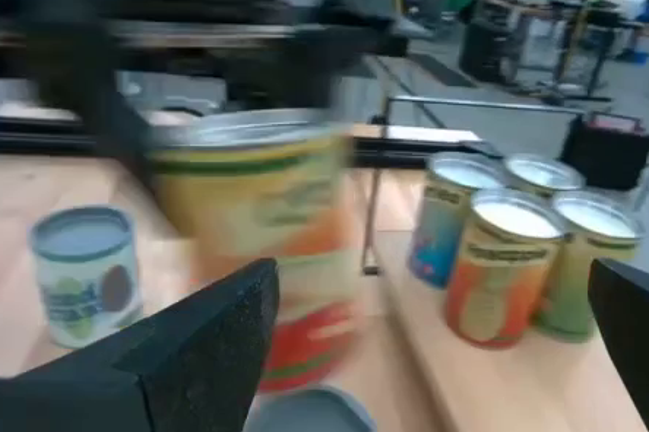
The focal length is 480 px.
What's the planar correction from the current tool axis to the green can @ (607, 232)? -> right: 134 mm, then down: 84 mm
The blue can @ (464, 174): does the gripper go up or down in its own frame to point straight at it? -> down
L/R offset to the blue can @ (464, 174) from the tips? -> right: 42 mm
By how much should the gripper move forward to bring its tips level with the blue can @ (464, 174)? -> ~260 mm
